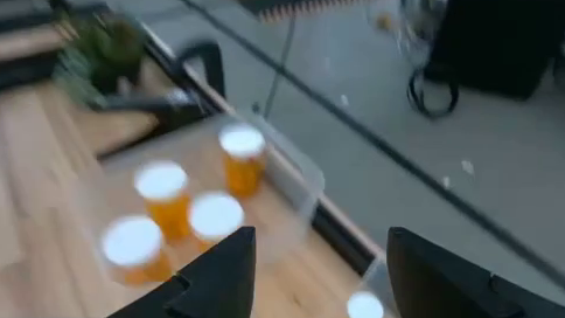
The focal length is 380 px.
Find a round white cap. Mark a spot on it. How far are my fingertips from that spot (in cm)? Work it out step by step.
Where the fingertips would meet: pixel (329, 241), depth: about 10.9 cm
Round white cap: pixel (133, 239), depth: about 30.2 cm
Ahead = object depth - fingertip depth = 30.2 - 10.9 = 19.3 cm
Right of the fingertips: about -13.8 cm
Down from the fingertips: about 3.1 cm
Total distance = sqrt(ahead^2 + right^2 + down^2) = sqrt(19.3^2 + (-13.8)^2 + 3.1^2) = 23.9 cm
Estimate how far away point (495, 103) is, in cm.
211.2
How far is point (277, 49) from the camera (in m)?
2.400
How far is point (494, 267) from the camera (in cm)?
135.1
